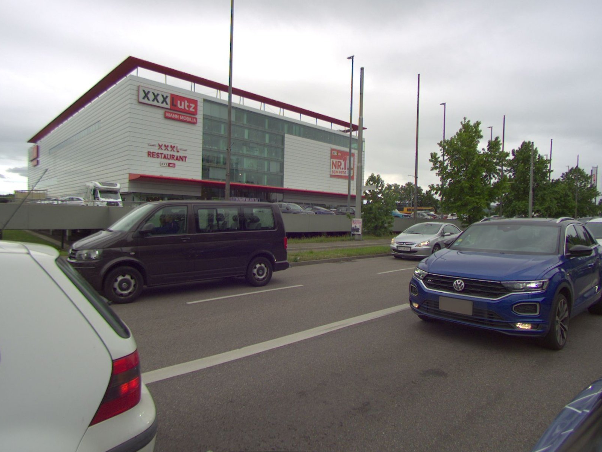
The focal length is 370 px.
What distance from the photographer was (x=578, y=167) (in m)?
64.6

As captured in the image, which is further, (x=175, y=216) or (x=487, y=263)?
(x=175, y=216)

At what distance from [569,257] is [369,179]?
2115 cm

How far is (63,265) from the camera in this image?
230 cm

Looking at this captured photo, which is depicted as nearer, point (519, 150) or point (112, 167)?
point (519, 150)

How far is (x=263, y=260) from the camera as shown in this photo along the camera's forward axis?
8.67m

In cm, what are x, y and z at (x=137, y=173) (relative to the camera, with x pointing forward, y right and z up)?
(6465, -2923, 890)

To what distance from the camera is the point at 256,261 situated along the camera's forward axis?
8.59 m

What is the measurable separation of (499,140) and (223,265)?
3280 cm

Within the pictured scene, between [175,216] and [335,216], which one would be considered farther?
[335,216]

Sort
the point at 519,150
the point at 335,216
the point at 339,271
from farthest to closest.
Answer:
1. the point at 519,150
2. the point at 335,216
3. the point at 339,271

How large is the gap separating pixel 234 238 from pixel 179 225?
120 centimetres

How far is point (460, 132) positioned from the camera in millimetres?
35118

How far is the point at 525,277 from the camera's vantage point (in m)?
4.45

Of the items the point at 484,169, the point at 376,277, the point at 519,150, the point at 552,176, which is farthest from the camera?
the point at 552,176

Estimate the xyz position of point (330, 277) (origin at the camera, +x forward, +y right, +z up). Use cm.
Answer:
(995, 77, -130)

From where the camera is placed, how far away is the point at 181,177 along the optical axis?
250 ft

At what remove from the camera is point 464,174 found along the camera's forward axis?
1394 inches

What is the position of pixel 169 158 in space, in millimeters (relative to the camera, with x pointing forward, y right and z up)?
(73926, -26647, 13161)

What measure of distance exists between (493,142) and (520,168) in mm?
14586

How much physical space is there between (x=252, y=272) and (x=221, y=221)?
1360 mm

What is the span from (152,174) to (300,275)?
226 ft

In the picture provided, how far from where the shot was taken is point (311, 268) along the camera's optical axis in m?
11.6
